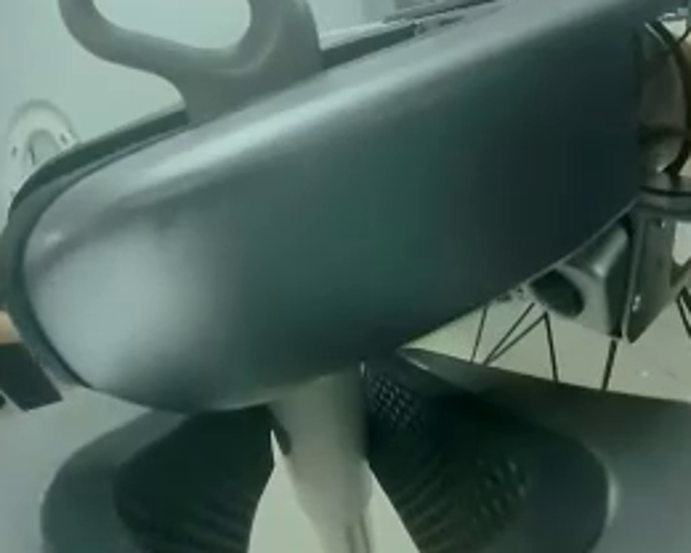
Measured from the camera, pixel <30, 9> is 3.9 feet away.
Looking through the camera, pixel <1, 370> is about 3.3 feet away.
The range from the camera to pixel <205, 9> is 4.9 feet.
